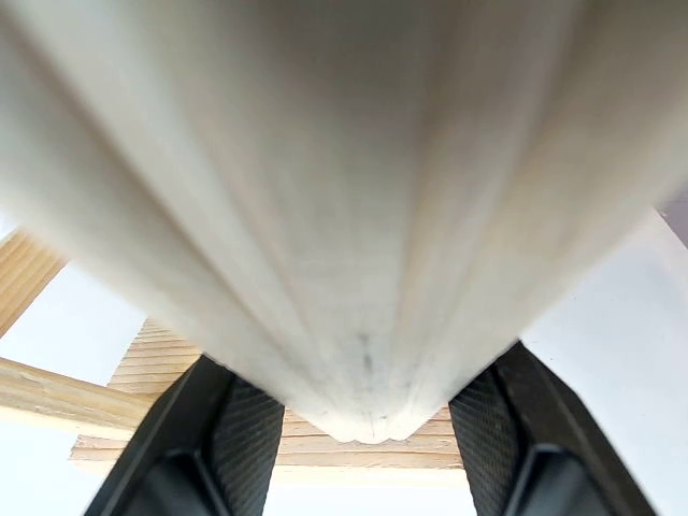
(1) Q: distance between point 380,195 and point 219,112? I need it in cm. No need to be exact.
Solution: 2 cm
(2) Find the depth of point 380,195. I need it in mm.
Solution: 38 mm
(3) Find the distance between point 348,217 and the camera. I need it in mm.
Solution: 40 mm
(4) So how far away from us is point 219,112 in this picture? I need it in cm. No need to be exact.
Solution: 3 cm
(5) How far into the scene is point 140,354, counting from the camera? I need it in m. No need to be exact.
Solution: 0.22 m
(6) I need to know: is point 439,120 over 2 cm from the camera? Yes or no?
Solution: yes
